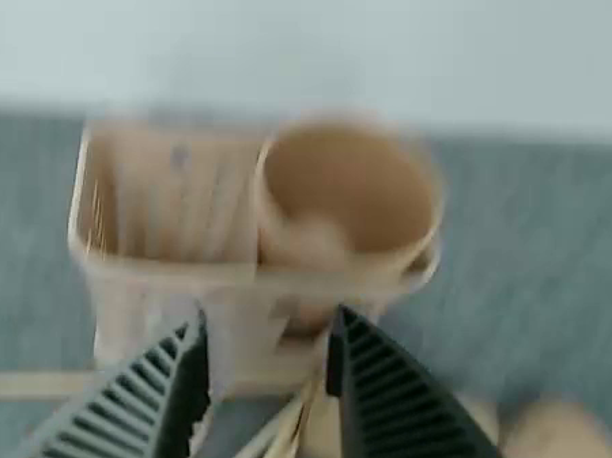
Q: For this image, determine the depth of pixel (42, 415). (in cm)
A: Somewhere near 32.6 cm.
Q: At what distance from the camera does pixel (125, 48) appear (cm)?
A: 42.0 cm.
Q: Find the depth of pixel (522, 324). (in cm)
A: Depth: 43.0 cm.
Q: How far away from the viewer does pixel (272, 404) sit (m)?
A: Maybe 0.360 m.
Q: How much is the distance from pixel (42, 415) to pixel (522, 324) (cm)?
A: Somewhere around 31.2 cm.
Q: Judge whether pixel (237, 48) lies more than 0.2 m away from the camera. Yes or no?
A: Yes
